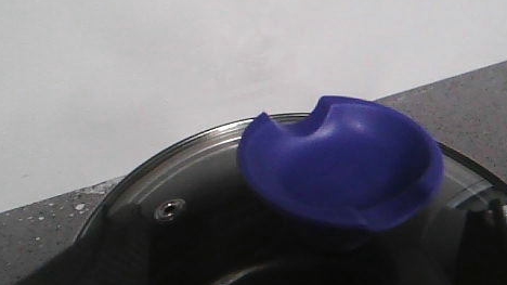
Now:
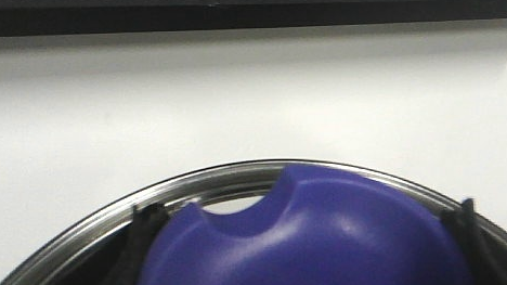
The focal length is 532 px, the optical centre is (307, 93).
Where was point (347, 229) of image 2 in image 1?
moved
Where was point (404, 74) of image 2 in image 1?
out of view
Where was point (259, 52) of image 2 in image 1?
out of view
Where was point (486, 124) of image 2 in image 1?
out of view
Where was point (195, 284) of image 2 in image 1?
moved
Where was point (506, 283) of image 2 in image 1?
on the gripper
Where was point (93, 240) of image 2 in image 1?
on the gripper
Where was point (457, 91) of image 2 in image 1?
out of view
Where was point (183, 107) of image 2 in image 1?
out of view
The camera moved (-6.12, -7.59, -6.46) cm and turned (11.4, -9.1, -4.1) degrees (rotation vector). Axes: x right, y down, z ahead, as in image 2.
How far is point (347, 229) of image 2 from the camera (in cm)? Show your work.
In image 1: it moved, so can't triangulate
Estimated depth ≈ 11.2 cm
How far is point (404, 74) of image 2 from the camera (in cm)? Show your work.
In image 1: out of view, so can't triangulate
Estimated depth ≈ 46.1 cm
